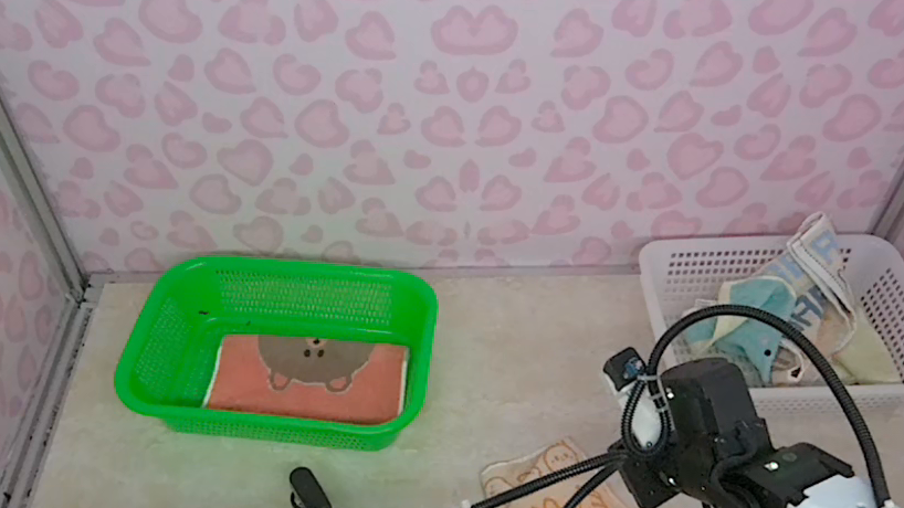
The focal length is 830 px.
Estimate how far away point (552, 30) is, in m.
0.989
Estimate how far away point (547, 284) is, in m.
1.224
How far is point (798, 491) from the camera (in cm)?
59.8
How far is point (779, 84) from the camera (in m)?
1.034
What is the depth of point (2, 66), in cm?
100.4
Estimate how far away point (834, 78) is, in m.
1.027
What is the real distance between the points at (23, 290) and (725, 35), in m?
0.972
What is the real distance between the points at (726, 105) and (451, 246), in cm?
42.1
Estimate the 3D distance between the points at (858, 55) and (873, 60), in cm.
2.4
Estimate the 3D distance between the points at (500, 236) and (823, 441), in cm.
51.6
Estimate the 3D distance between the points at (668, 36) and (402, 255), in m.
0.478
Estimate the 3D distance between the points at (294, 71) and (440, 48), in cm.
18.2
